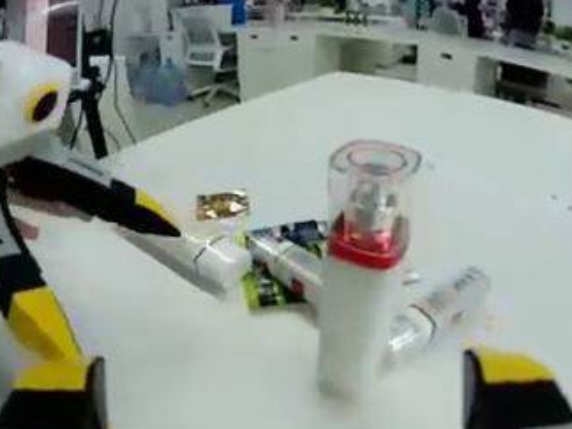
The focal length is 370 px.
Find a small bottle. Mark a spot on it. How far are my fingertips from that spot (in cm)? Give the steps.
Where the fingertips would meet: at (315, 342), depth ≈ 12.8 cm
Small bottle: at (371, 172), depth ≈ 15.6 cm
Ahead = object depth - fingertip depth = 15.6 - 12.8 = 2.8 cm
Right of the fingertips ≈ 2.6 cm
Down from the fingertips ≈ -6.4 cm
Distance = √(ahead² + right² + down²) = √(2.8² + 2.6² + (-6.4)²) = 7.5 cm
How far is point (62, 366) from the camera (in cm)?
8.8
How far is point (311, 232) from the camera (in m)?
0.390
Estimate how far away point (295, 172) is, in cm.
52.5
